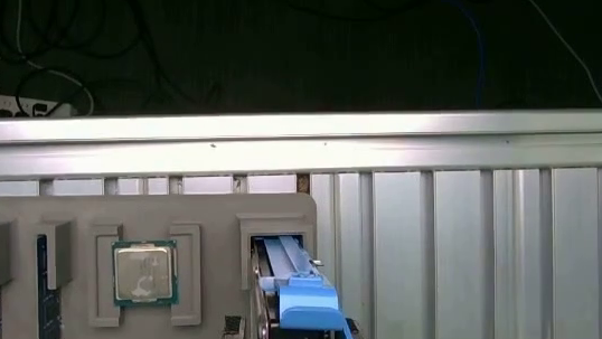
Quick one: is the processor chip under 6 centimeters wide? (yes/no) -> Yes
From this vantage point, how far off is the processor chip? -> Somewhere near 25.4 centimeters.
